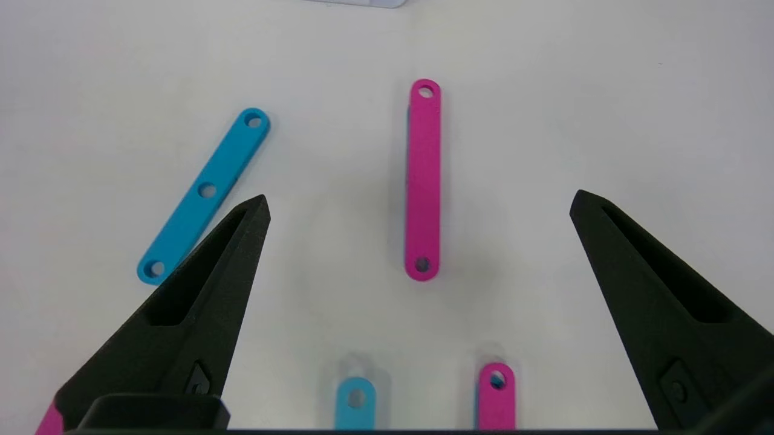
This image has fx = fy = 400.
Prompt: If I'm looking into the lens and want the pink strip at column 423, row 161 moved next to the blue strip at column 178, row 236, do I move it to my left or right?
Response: right

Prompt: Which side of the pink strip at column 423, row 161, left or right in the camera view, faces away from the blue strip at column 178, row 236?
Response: right

